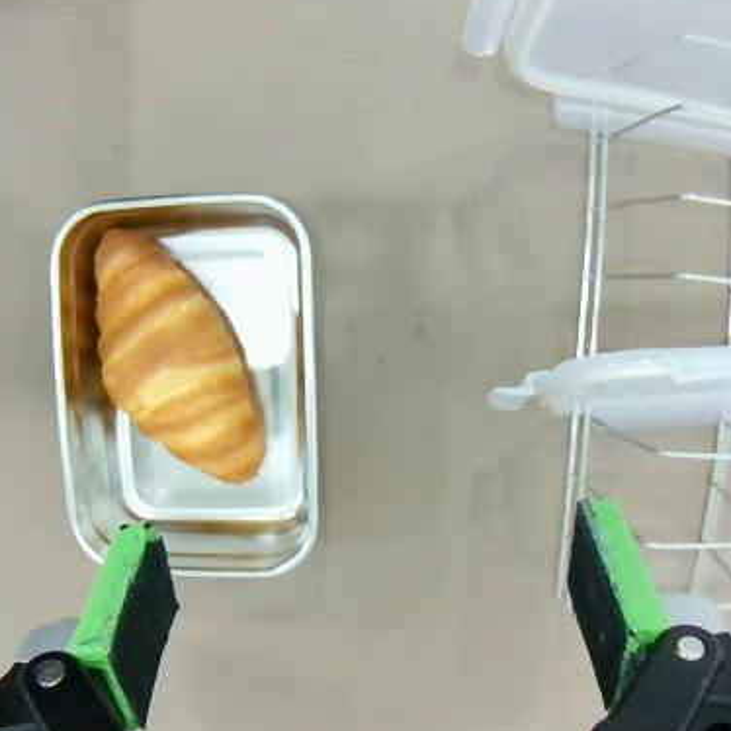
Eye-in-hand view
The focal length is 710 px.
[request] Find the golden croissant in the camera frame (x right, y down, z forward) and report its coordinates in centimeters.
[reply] (-8.8, -0.3, 33.5)
